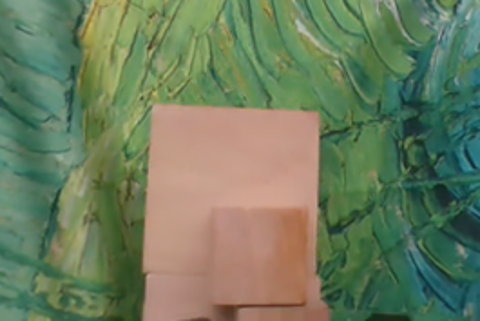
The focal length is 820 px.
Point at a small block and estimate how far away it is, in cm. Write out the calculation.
Position in the image: (259, 265)
Endpoints: (260, 209), (260, 305)
Apparent size = 305 − 209 = 96 px
True size ≈ 3.0 cm
Distance = focal length × true size / apparent size = 820 × 3.0 / 96 = 25.6 cm
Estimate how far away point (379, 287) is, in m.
0.348
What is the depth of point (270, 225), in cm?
26.0
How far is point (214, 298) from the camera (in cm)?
25.8
